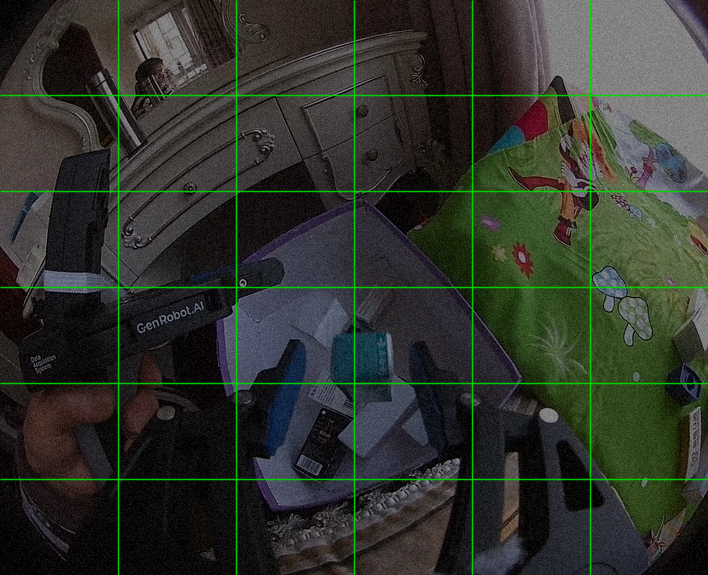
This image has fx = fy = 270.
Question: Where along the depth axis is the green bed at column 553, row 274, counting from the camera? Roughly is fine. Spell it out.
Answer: twenty-two centimetres

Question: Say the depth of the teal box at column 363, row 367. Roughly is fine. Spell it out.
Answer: twelve centimetres

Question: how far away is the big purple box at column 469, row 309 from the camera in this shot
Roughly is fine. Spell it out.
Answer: twenty-three centimetres

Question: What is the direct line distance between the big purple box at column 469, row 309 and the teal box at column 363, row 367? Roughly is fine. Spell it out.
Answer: fifteen centimetres

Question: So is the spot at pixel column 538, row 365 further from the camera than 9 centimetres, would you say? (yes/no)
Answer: yes

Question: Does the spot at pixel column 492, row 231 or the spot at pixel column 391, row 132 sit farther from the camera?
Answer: the spot at pixel column 391, row 132

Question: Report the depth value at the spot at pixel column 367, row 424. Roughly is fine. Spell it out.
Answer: twenty-three centimetres

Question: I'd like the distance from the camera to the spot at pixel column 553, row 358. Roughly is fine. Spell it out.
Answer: eighteen centimetres

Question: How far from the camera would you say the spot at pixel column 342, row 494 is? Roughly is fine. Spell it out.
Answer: sixteen centimetres

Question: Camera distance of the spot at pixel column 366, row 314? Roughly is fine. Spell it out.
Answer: thirty-five centimetres

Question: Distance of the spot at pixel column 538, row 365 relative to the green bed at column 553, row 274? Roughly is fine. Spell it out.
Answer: ten centimetres

